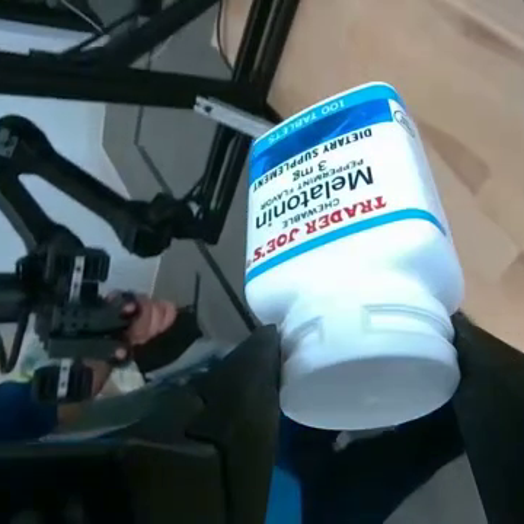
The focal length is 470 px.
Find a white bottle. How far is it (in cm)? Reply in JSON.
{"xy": [352, 271], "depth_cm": 9.9}
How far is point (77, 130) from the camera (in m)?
3.194
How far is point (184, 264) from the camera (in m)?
2.858
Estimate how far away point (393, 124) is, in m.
0.117
